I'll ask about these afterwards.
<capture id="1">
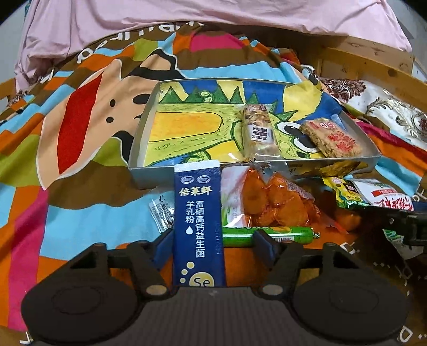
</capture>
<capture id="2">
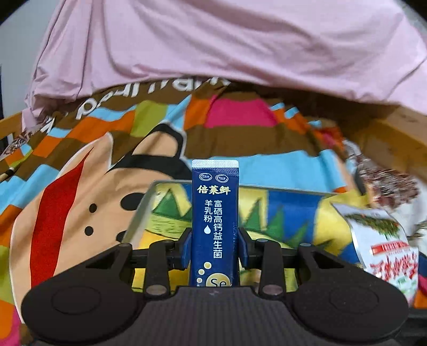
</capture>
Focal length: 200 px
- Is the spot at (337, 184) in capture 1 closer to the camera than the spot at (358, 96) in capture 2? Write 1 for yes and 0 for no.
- 1
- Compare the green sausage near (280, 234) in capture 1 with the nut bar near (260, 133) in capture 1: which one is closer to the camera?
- the green sausage
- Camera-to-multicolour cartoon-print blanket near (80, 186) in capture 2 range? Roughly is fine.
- 25 cm
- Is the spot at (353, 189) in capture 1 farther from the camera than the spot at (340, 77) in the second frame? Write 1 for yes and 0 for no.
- 0
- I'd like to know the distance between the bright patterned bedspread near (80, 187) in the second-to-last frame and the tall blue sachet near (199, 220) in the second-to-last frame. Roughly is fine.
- 15 cm
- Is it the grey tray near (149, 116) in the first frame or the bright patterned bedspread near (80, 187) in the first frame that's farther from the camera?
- the grey tray
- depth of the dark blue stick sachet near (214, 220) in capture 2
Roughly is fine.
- 14 cm
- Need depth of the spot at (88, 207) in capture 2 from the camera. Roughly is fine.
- 24 cm
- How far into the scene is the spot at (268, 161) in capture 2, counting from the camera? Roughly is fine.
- 34 cm
